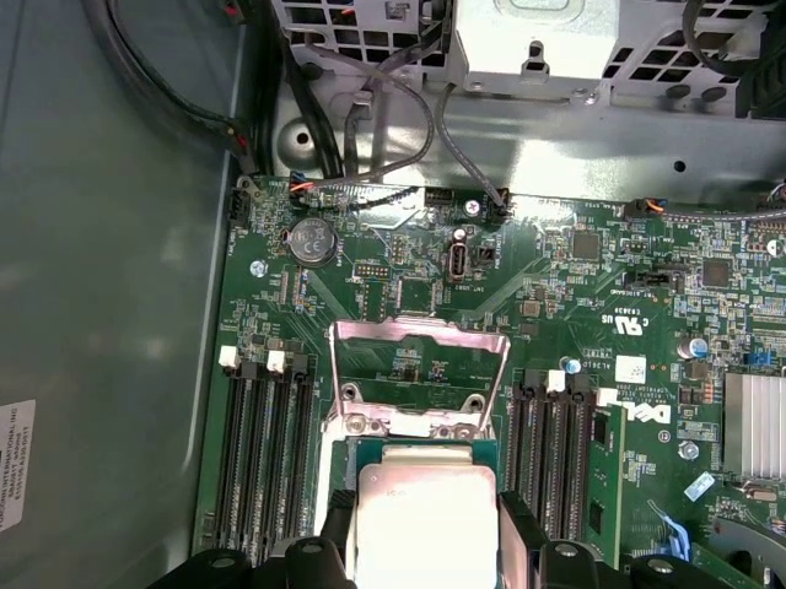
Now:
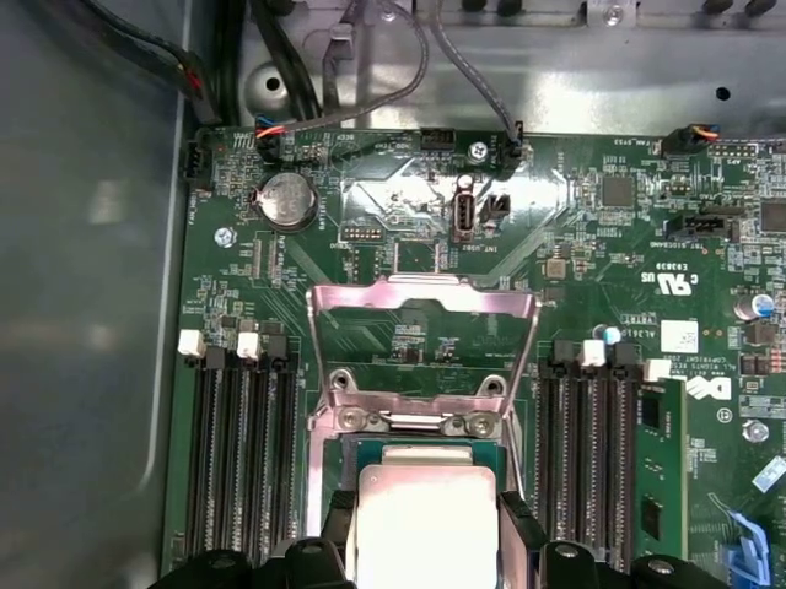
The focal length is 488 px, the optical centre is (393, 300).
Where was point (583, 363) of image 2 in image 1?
[548, 389]
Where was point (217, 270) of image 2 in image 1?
[251, 295]
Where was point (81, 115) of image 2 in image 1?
[161, 179]
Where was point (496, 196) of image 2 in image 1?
[484, 248]
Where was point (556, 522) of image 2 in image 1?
hidden
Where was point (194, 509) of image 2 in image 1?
[223, 494]
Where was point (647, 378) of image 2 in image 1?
[599, 403]
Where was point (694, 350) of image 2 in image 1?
[642, 381]
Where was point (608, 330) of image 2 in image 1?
[571, 362]
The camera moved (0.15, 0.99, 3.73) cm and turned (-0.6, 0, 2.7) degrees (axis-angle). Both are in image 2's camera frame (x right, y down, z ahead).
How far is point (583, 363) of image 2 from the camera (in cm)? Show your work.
Same point in image 1: (548, 389)
Lens distortion: small
Corrected for the turn = (548, 389) rotated by (0.6, 0, -2.7) degrees = (552, 376)
Parallax in x = 552 - 583 = -31 px
Pixels from centre = 552 - 393 = 159 px
Depth = (focal length × move right - pixels from centre × move ahead) / parallax = (488 × 0.15 - 159 × 3.73) / (-31) = (73.2 - 593.07) / (-31) = -519.87 / (-31) = 16.8 cm
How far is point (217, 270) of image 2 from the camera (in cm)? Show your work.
Same point in image 1: (251, 295)
Lens distortion: small
Corrected for the turn = (251, 295) rotated by (0.6, 0, -2.7) degrees = (251, 297)
Parallax in x = 251 - 217 = 34 px
Pixels from centre = 251 - 393 = -142 px
Depth = (focal length × move right - pixels from centre × move ahead) / parallax = (488 × 0.15 - (-142) × 3.73) / 34 = (73.2 - (-529.66)) / 34 = 602.86 / 34 = 17.7 cm
